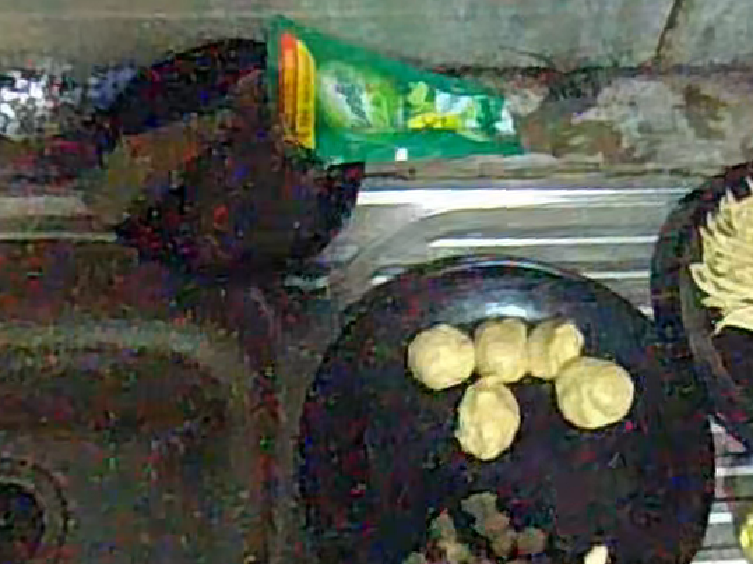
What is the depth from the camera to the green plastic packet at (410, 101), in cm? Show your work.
Edges: (267, 63), (524, 153)
True span parallel to the image plane ≈ 20.0 cm
Span in the image = √((524 - 267)² + (153 - 63)²) = 272 px
Focal length ≈ 1070 px
Depth = focal length × true span / span in the image = 1070 × 20.0 / 272 = 78.7 cm
